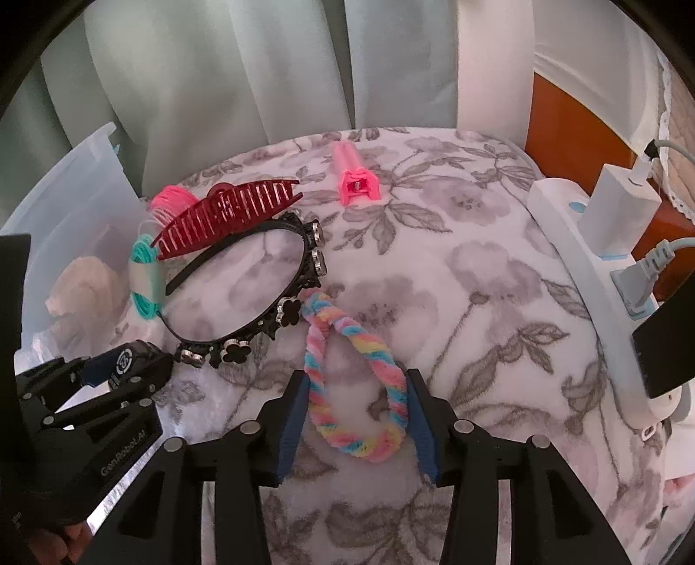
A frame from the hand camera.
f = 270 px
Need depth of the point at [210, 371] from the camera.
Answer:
142 mm.
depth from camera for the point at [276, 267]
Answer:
179 mm.
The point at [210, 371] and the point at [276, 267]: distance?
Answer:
83 mm.
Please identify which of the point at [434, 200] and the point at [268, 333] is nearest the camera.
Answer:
The point at [268, 333].
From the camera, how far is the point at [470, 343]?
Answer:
124 mm.
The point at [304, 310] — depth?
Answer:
146 mm.
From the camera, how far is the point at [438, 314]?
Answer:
137 mm.
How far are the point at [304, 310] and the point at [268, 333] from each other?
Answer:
24 mm.
